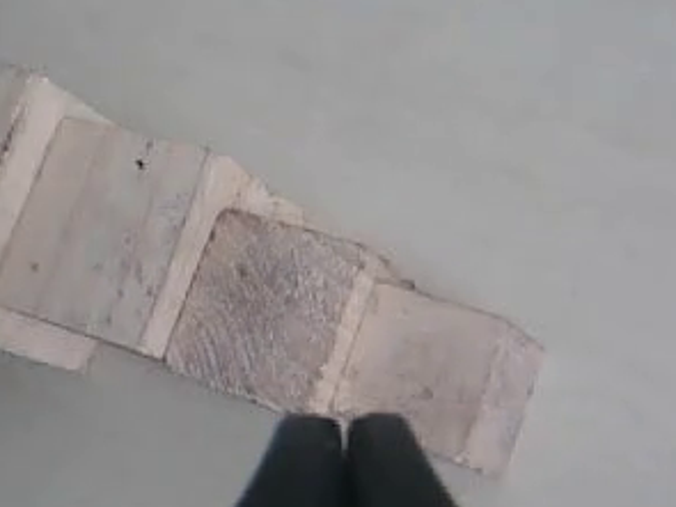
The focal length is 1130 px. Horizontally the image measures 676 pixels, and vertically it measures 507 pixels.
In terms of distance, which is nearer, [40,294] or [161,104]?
[40,294]

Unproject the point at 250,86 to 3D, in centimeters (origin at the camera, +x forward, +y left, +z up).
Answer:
(39.9, 3.1, 6.0)

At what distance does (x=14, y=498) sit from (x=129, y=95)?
0.148 metres

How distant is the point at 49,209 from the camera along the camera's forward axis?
0.317m

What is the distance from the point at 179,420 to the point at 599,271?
0.466 feet

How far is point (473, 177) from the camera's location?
0.358 metres

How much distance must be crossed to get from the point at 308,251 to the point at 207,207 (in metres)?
0.030

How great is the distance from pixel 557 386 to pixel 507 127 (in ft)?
0.273

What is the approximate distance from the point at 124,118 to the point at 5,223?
0.109 meters

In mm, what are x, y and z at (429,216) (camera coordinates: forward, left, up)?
(360, -29, 12)

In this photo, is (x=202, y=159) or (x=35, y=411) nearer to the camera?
(x=202, y=159)

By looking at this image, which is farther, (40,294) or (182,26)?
(182,26)

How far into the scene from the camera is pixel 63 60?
437 millimetres

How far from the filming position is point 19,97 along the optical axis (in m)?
0.313

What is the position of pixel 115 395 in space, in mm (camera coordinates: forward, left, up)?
(384, 75, -47)

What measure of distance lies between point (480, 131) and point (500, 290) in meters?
0.053

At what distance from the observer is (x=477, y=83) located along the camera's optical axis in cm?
36.6

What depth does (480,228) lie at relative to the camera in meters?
0.353

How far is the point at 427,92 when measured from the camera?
0.371 metres

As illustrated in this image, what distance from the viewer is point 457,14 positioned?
1.232 feet

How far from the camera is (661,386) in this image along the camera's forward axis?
1.064ft
